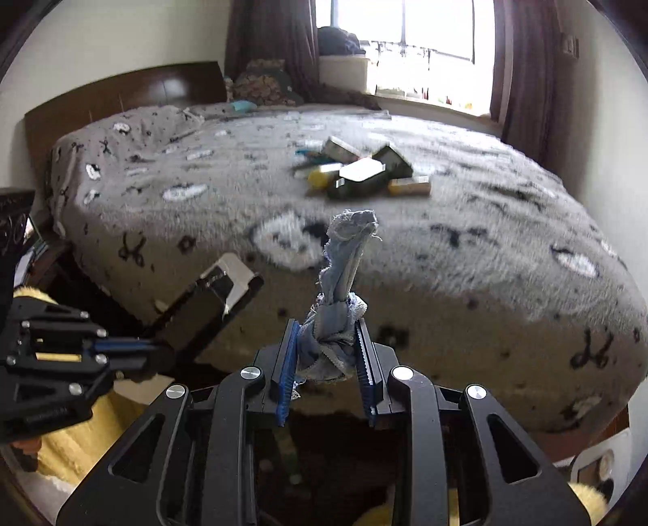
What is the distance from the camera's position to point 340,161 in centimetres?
38.3

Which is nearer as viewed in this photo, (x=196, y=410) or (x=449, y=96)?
(x=196, y=410)

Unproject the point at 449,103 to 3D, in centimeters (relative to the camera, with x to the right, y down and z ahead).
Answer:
(122.9, -157.4, 180.5)

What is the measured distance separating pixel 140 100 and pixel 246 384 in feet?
5.384

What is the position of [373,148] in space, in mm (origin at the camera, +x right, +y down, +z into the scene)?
(119, -277, 531)

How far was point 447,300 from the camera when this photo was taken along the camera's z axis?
0.188 metres

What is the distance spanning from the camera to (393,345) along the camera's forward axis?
0.655 ft

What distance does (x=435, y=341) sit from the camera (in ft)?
0.617

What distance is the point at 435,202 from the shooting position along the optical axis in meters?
0.307

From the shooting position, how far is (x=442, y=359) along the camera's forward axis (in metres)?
0.188

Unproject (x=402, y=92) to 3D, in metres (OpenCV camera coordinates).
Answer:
(0.625, -1.356, 1.532)

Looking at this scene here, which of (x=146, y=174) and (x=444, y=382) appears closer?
(x=444, y=382)

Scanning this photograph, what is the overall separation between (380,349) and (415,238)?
0.171m

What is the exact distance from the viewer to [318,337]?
0.106 m

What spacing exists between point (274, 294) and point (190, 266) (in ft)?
0.374

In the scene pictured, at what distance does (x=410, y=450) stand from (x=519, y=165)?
2.786 ft

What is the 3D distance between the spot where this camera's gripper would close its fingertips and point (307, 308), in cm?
9.1

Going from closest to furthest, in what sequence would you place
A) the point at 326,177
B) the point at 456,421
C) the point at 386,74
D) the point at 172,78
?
the point at 456,421
the point at 326,177
the point at 172,78
the point at 386,74

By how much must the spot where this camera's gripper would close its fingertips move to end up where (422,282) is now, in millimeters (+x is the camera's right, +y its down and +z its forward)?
(84, -23, 71)

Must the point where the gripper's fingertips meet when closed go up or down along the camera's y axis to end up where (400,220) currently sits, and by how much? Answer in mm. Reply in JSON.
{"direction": "up", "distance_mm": 88}

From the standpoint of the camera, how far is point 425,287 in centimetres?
19.8

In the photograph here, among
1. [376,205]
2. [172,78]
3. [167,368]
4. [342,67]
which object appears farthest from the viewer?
[342,67]

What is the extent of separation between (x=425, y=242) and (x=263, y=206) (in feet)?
0.634

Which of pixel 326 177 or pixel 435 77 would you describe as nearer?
pixel 326 177

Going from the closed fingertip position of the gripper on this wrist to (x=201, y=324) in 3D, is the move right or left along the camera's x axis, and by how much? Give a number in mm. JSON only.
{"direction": "left", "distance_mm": 77}

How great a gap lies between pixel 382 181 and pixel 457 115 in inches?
64.19

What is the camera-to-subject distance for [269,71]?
141.8cm
